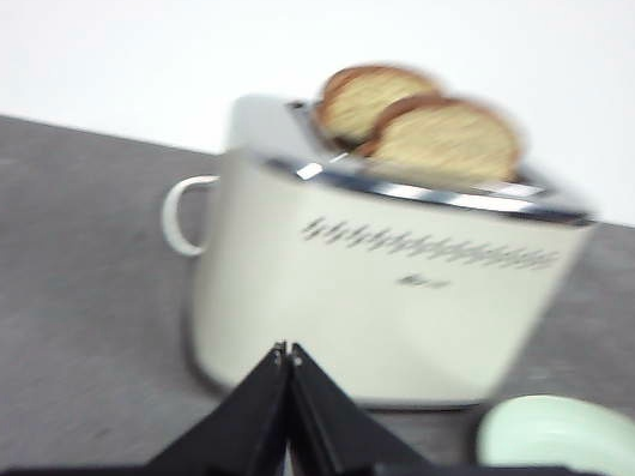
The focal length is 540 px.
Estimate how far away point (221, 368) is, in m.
0.38
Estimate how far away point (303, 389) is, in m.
0.10
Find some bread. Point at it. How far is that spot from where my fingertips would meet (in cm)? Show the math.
Where the fingertips would meet: at (286, 361), depth: about 13.3 cm
Bread: at (443, 144), depth: about 33.4 cm
Forward = object depth - fingertip depth = 33.4 - 13.3 = 20.1 cm
Right of the fingertips: about 9.6 cm
Down from the fingertips: about -9.2 cm
Distance = sqrt(forward^2 + right^2 + down^2) = sqrt(20.1^2 + 9.6^2 + (-9.2)^2) = 24.1 cm
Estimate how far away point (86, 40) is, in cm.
70.4
